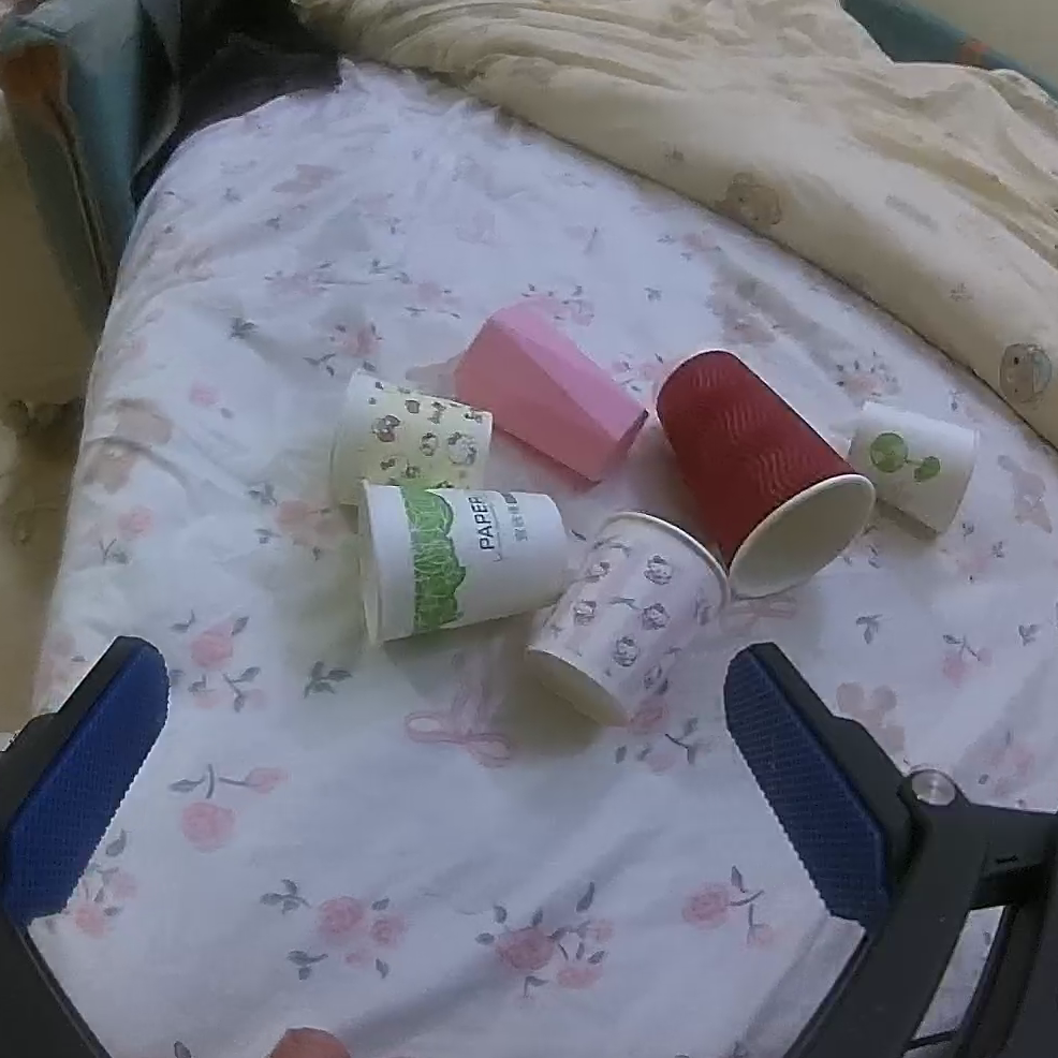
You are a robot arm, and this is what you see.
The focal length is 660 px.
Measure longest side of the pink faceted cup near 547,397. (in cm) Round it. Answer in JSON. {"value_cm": 10}
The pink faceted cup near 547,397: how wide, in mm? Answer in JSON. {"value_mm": 59}
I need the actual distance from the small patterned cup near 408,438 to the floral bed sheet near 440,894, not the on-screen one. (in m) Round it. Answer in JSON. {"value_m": 0.20}
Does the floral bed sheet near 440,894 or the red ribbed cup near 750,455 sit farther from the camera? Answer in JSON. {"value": "red ribbed cup"}
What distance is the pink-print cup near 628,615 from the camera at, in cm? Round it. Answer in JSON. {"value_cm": 24}
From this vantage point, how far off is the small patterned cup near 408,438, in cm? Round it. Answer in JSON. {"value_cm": 30}
